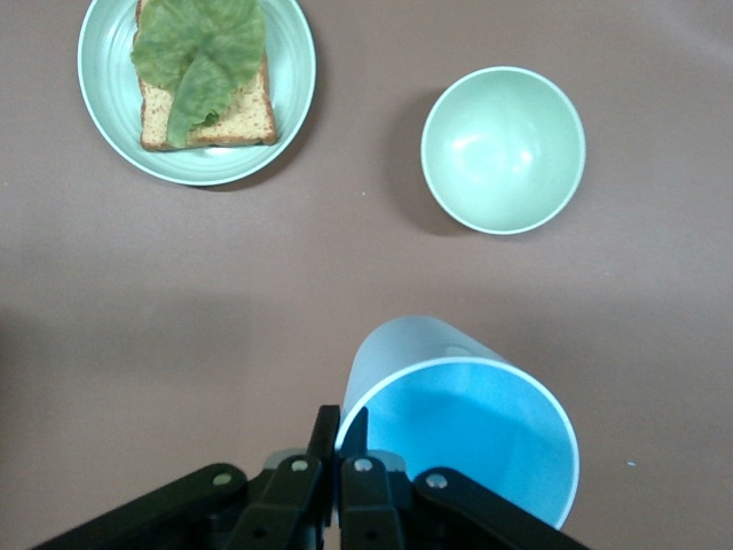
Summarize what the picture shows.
A black gripper is at the rim of a blue cup on a brownish surface, with an empty pale-green bowl and a plate of bread topped with a green leaf nearby.
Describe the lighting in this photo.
Fairly even, with soft shadows
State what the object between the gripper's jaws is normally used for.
Holding drinks
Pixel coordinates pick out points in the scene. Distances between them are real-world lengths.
Distance from pixel (119, 151) to pixel (152, 107)?
around 1.9 inches
How far into the scene is the pale-green bowl seen at (503, 150), counting from the camera?
around 15.9 inches
Does pixel (217, 270) fall at a range of less than 9 inches from the camera? Reply YES or NO.
NO
